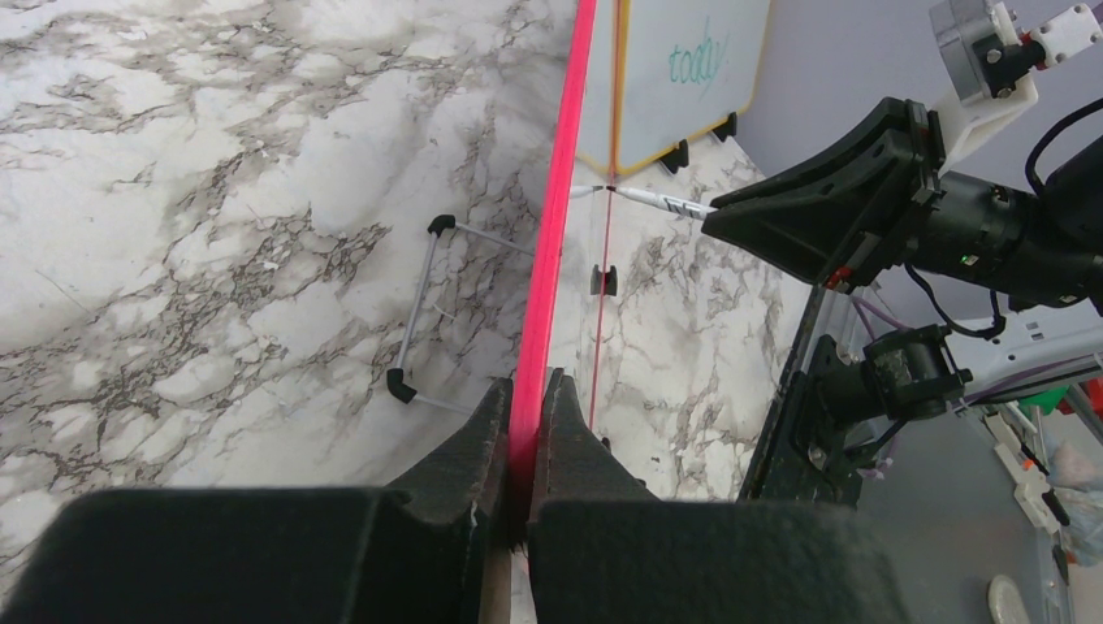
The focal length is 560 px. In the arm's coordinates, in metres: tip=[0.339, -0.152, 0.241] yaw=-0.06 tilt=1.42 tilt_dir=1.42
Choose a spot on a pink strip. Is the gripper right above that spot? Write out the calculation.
Pink strip: pixel (553, 220)
Spot straight below the gripper: (332, 522)
Error right in the picture: about -0.012 m (measured in the arm's xy plane; from this camera angle, the point appears right of the landing spot)
Error up in the picture: about 0.029 m
Picture right, in the arm's axes = (cos(yaw), sin(yaw)) = (cos(-0.06), sin(-0.06)) = (0.998, -0.060)
Picture up, in the arm's axes = (-sin(yaw), cos(yaw)) = (0.060, 0.998)
Move = error right * picture right + error up * picture up = -0.012 * (0.998, -0.060) + 0.029 * (0.060, 0.998) = (-0.010, 0.030) m
Goal = tip + move = (0.339, -0.152) + (-0.010, 0.030) = (0.329, -0.122) m
Distance to move = sqrt((-0.010)^2 + 0.030^2) = 0.032 m
Lined up (within 0.02 m)? 0.032 >= 0.02, so no
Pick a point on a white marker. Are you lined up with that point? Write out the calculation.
White marker: pixel (675, 208)
Spot straight below the gripper: (332, 522)
Error right in the picture: about 0.155 m
Error up in the picture: about 0.195 m
Picture right, in the arm's axes = (cos(yaw), sin(yaw)) = (cos(-0.06), sin(-0.06)) = (0.998, -0.060)
Picture up, in the arm's axes = (-sin(yaw), cos(yaw)) = (0.060, 0.998)
Move = error right * picture right + error up * picture up = 0.155 * (0.998, -0.060) + 0.195 * (0.060, 0.998) = (0.166, 0.185) m
Goal = tip + move = (0.339, -0.152) + (0.166, 0.185) = (0.505, 0.033) m
Distance to move = sqrt(0.166^2 + 0.185^2) = 0.249 m
Lined up (within 0.02 m)? 0.249 >= 0.02, so no
